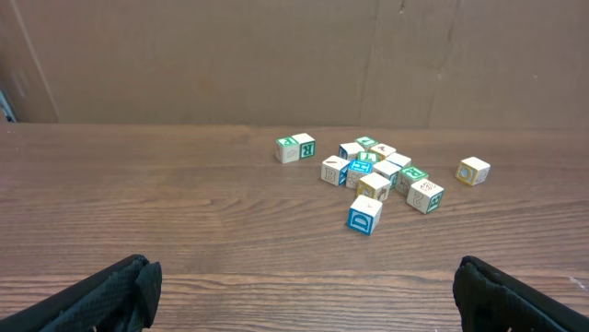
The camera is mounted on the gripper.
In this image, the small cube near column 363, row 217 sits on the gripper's right.
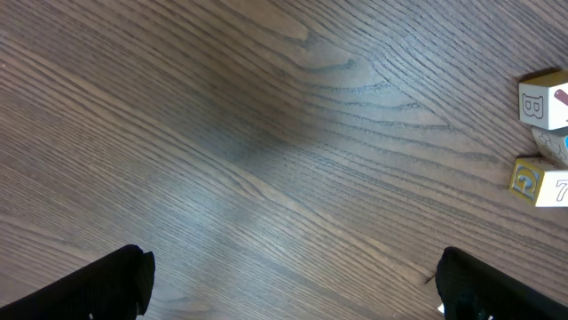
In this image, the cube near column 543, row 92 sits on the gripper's right.
